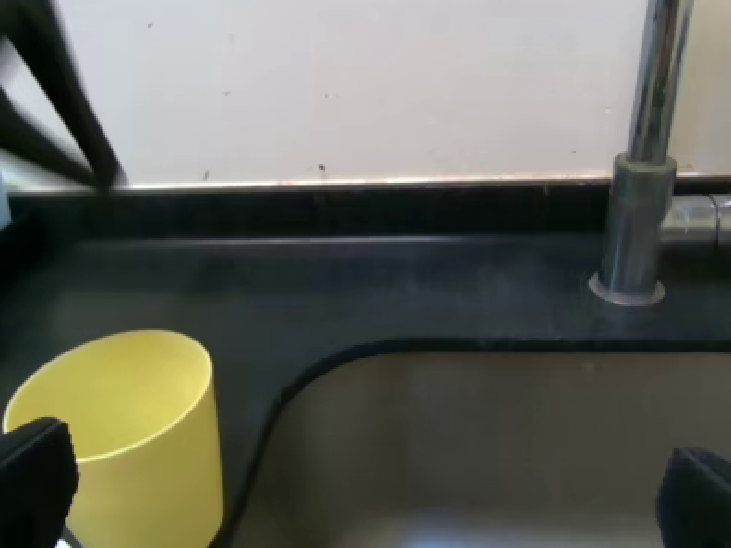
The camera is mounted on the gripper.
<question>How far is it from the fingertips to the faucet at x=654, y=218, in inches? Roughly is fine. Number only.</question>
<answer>13</answer>
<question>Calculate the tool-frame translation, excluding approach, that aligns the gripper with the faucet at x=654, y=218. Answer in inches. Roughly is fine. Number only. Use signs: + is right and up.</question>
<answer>7, -3</answer>
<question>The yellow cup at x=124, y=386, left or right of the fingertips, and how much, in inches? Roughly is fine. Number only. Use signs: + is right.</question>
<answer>-4</answer>
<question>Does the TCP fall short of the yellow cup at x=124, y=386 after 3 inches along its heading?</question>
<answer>yes</answer>
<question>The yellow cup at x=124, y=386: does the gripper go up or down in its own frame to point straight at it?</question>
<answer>down</answer>
